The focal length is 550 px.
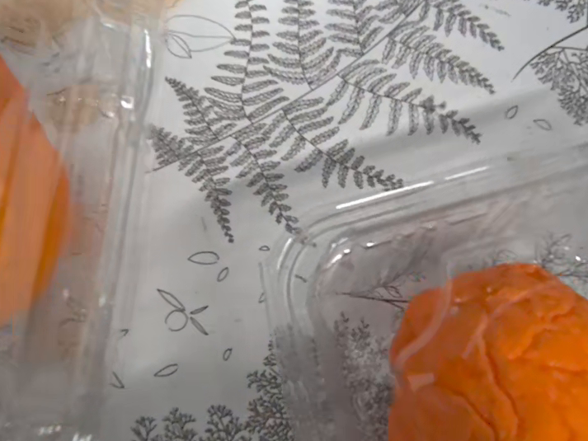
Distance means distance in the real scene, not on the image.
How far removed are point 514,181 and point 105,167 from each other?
14.2 centimetres

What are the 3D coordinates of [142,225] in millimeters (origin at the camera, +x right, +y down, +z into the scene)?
(-50, 2, 187)

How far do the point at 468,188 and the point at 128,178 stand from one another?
118mm

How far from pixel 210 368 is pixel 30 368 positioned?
5.5cm

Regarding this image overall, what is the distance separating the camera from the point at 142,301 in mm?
180

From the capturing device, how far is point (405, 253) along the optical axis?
0.615ft

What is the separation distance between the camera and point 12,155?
14.4cm

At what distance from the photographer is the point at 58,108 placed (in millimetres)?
198

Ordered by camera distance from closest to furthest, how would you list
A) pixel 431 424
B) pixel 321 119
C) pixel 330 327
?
pixel 431 424 → pixel 330 327 → pixel 321 119

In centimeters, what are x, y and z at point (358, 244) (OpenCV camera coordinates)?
(2.2, 0.8, 18.8)

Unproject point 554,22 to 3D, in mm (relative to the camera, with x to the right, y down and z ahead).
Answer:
(101, -71, 214)

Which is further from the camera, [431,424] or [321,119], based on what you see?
[321,119]

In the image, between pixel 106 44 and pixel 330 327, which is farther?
pixel 106 44

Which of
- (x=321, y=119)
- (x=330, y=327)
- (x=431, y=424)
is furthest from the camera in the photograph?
(x=321, y=119)

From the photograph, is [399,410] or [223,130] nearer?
[399,410]

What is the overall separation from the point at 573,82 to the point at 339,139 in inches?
3.63

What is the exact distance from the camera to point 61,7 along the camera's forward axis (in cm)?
20.9

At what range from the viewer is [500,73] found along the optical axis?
0.680 ft

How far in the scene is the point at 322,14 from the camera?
21.1cm

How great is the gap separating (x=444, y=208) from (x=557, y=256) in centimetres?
4.2

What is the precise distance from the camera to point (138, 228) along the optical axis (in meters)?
0.187

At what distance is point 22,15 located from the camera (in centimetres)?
20.7

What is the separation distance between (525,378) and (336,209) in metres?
0.086
